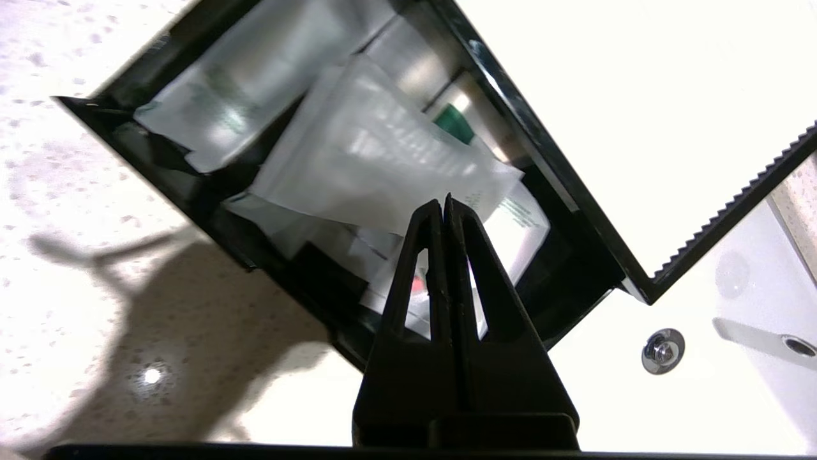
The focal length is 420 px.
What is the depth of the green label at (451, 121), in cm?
18.9
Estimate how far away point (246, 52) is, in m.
0.166
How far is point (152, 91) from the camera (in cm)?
16.3
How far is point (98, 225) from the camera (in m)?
0.195
